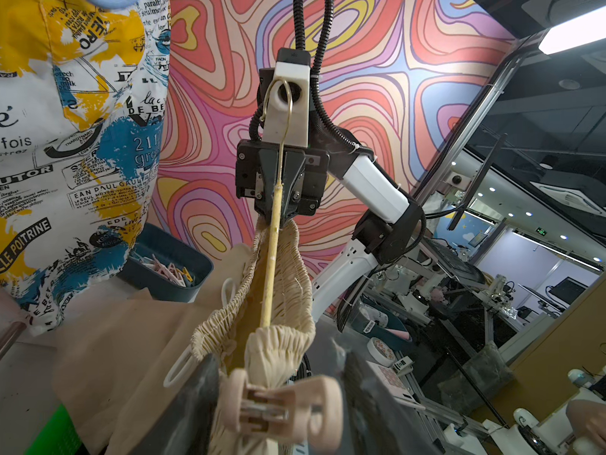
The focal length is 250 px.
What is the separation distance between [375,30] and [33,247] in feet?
2.690

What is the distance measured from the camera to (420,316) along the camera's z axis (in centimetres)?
135.4

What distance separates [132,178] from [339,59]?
1.908ft

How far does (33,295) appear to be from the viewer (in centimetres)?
30.2

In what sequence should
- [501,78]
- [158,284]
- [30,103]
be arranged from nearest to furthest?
[30,103] → [158,284] → [501,78]

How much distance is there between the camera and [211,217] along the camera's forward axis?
783 millimetres

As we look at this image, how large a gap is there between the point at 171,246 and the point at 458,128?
865 millimetres

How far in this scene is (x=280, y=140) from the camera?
0.273 m

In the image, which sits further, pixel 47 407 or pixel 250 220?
pixel 250 220

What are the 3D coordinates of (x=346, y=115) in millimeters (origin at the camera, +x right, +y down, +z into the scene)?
(119, -294, 726)

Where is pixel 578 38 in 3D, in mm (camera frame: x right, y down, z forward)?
(544, -352, 552)

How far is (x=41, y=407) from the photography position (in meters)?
0.305

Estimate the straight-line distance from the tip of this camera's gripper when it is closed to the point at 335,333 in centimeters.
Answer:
80.7

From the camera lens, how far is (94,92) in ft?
0.918

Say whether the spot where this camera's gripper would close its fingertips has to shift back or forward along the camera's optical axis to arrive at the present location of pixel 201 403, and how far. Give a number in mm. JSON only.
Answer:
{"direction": "back", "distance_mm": 22}

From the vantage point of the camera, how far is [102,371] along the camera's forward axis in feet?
0.925

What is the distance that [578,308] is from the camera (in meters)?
1.993

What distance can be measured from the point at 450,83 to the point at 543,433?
0.938m

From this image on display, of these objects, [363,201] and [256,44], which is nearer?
[363,201]

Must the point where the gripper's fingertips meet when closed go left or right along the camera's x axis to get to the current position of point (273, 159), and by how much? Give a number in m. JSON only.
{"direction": "left", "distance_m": 0.023}

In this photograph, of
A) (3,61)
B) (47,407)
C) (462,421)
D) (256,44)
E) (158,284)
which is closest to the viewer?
(3,61)

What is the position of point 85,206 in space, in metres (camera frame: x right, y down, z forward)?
(-0.331, -0.030, 0.356)

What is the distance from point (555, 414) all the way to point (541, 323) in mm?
1886

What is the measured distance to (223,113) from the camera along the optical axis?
69.3 centimetres

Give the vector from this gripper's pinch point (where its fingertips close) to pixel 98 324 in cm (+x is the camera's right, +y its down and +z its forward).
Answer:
(-26.2, 7.1, 21.8)

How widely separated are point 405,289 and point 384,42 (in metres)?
1.091
